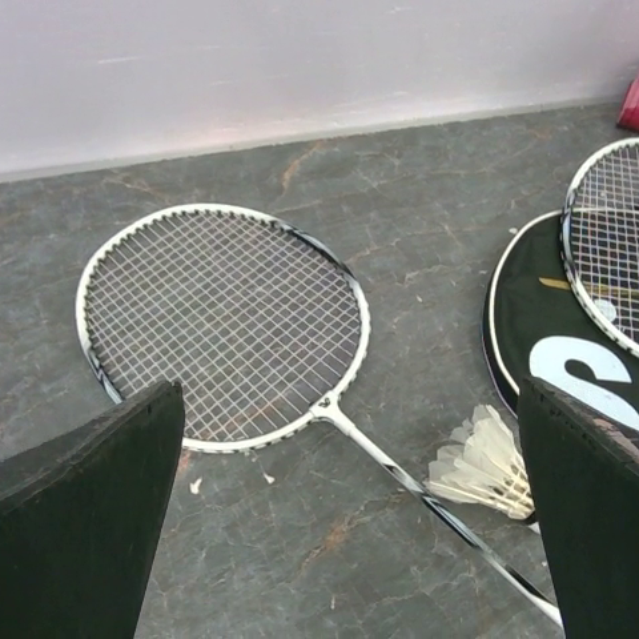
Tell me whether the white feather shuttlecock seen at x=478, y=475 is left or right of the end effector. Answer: right
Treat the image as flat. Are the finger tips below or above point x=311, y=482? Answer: Above
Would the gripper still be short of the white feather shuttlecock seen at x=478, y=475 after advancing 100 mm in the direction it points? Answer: No
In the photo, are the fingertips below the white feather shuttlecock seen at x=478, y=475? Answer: No
